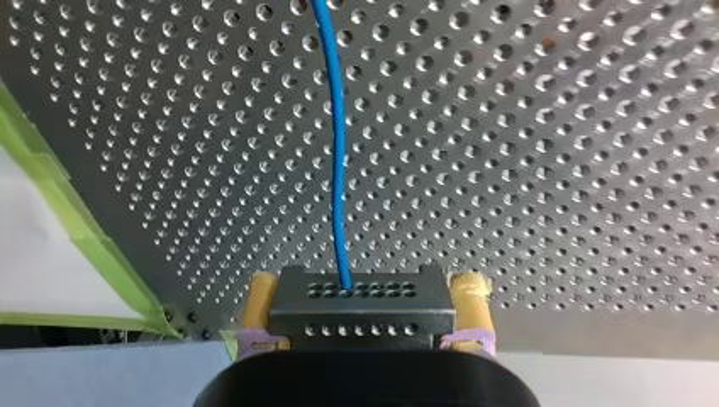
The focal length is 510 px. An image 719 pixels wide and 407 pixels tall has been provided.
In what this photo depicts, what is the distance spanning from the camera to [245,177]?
36.1 cm

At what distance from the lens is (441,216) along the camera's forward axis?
35.0 centimetres

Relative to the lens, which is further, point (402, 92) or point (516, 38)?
point (402, 92)

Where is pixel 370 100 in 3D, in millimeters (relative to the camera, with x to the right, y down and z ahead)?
(5, -68, 298)

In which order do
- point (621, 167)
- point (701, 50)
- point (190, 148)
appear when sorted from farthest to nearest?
point (190, 148) → point (621, 167) → point (701, 50)

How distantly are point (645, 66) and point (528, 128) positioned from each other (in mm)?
64

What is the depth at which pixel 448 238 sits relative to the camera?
1.191 ft

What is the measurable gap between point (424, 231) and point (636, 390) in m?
0.257

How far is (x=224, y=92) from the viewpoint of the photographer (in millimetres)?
314

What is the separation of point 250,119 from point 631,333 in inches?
12.84

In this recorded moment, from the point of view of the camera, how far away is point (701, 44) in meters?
0.242

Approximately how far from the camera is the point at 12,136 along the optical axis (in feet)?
1.248

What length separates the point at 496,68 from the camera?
0.884ft

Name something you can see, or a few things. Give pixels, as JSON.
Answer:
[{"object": "black connector", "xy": [360, 314]}, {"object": "blue cable", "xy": [338, 153]}]

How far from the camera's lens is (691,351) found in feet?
1.302

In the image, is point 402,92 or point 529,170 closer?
point 402,92

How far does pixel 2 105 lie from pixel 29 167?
0.187ft

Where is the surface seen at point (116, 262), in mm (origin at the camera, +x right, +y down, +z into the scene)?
(-226, 41, 472)
